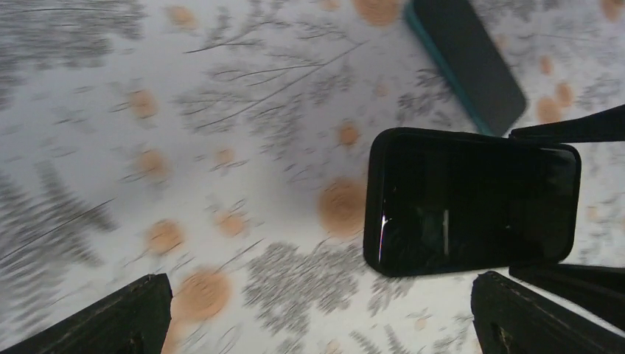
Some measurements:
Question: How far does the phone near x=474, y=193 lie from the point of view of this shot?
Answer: 172 mm.

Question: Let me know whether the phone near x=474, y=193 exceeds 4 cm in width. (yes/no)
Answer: Yes.

